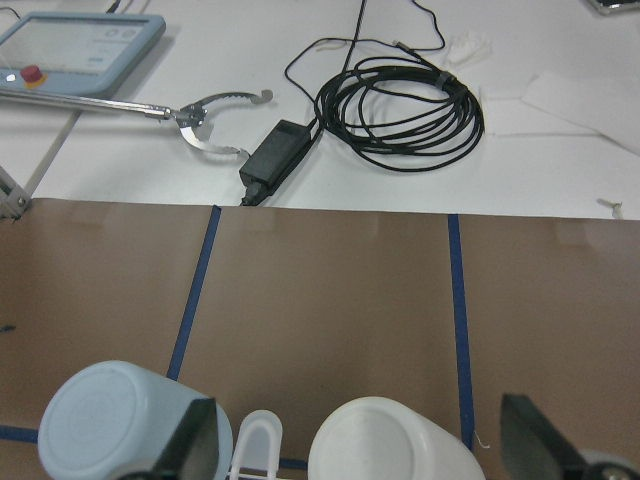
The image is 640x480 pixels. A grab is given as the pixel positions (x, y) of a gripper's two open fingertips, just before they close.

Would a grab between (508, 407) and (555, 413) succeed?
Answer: No

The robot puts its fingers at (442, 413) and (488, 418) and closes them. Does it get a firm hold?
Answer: Yes

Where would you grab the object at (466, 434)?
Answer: [[442, 424], [484, 422]]

